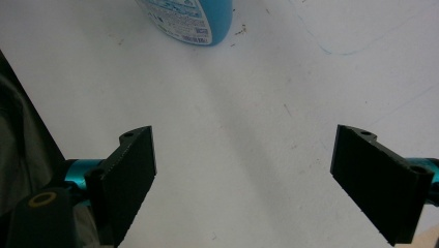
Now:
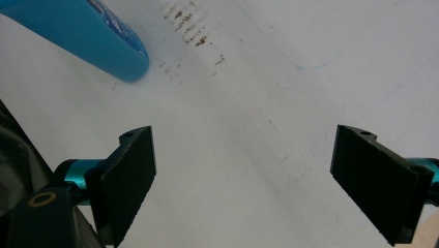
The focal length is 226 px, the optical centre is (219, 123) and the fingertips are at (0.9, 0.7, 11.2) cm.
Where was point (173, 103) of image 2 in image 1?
[184, 71]
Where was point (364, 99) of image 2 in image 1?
[390, 97]
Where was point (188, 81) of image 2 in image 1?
[203, 48]
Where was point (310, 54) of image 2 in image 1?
[340, 38]
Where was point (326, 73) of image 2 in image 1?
[354, 62]
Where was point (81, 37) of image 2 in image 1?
out of view
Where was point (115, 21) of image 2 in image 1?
out of view
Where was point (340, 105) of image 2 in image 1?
[362, 100]
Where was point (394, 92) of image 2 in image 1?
[425, 94]
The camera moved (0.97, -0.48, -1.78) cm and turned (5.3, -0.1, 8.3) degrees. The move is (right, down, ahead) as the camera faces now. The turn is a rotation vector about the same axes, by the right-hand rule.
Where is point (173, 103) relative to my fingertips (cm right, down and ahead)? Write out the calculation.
In image 1: (184, 71)
Lens distortion: small
Corrected for the turn = (184, 71) rotated by (-5.3, 0.1, -8.3) degrees = (179, 98)
Disparity in x = 179 - 173 = 6 px, too small to triangulate
Depth by eye: about 26.6 cm
Right of the camera = (x - centre x) * depth / focal length = (173 - 219) * 26.6 / 226 = -5.4 cm
Down from the camera = (y - centre y) * depth / focal length = (103 - 123) * 26.6 / 226 = -2.4 cm
Offset = (right, down, depth) - fingertips = (-5.4, -2.4, 26.6) - (0.9, 0.7, 11.2) = (-6.3, -3.1, 15.4) cm
Is that point where the fingertips would close? no
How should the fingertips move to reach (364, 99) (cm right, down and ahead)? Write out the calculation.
In image 1: (390, 97)
Lens distortion: small
Corrected for the turn = (390, 97) rotated by (-5.3, 0.1, -8.3) degrees = (385, 94)
Disparity in x = 385 - 364 = 21 px
Pixels from centre = 385 - 219 = 166 px
Depth = (focal length * move right - pixels from centre * move ahead) / disparity = (226 * 0.97 - 166 * (-1.78)) / 21 = (219.22 - (-295.48)) / 21 = 514.7 / 21 = 24.5 cm
Right of the camera: about 16.0 cm
Down from the camera: about -2.6 cm
Offset = (right, down, depth) - fingertips = (16.0, -2.6, 24.5) - (0.9, 0.7, 11.2) = (15.1, -3.3, 13.3) cm
Is that point where the fingertips would close? no
